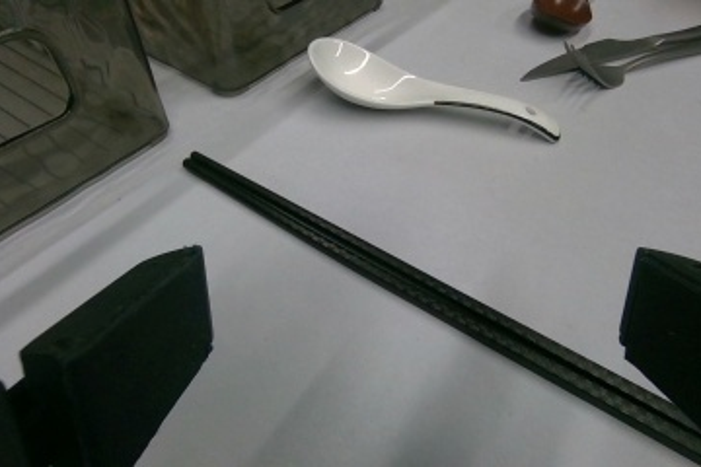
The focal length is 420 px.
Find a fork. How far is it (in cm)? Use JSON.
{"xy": [606, 72], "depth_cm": 26.6}
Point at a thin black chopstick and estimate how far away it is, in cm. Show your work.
Pixel: (534, 351)
Opposite edges: (452, 326), (469, 296)
Size in the image = sqrt((469 - 452)^2 + (326 - 296)^2) = 34 px
True size ≈ 1.3 cm
Distance = focal length * true size / size in the image = 420 * 1.3 / 34 = 16.1 cm
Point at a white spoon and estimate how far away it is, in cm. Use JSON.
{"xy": [359, 74], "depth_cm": 21.2}
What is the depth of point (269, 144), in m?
0.198
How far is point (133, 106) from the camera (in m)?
0.172
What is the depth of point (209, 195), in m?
0.176
